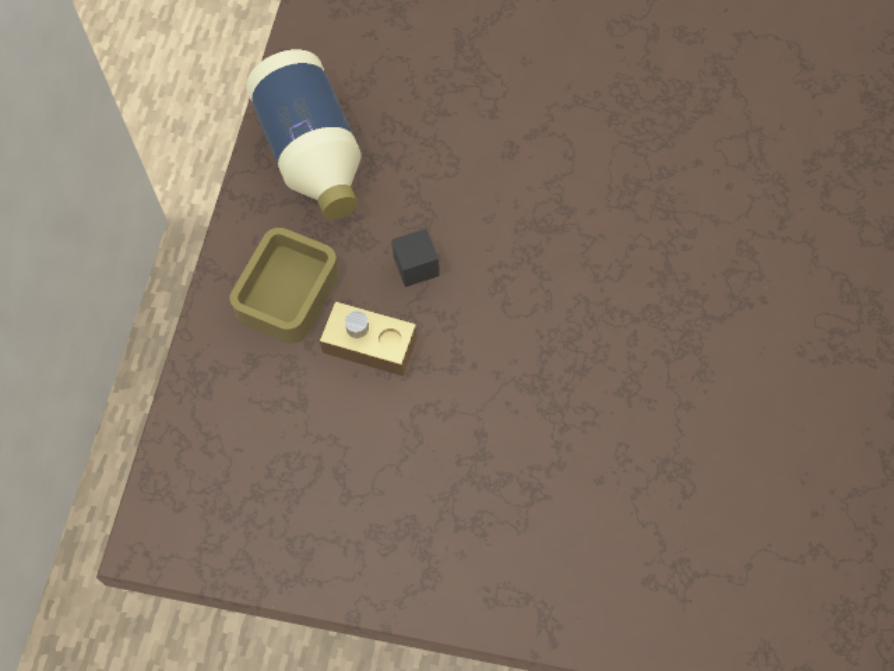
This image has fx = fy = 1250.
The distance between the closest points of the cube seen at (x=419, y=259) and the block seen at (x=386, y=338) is 0.039 meters.
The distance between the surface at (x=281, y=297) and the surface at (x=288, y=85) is 0.175 meters.
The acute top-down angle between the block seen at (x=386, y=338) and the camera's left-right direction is 18°.
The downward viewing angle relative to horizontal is 65°.
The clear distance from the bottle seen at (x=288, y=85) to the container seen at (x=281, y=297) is 0.022 meters.
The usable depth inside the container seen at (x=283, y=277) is 0.021 meters.
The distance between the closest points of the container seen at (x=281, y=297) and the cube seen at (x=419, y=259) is 0.047 meters.
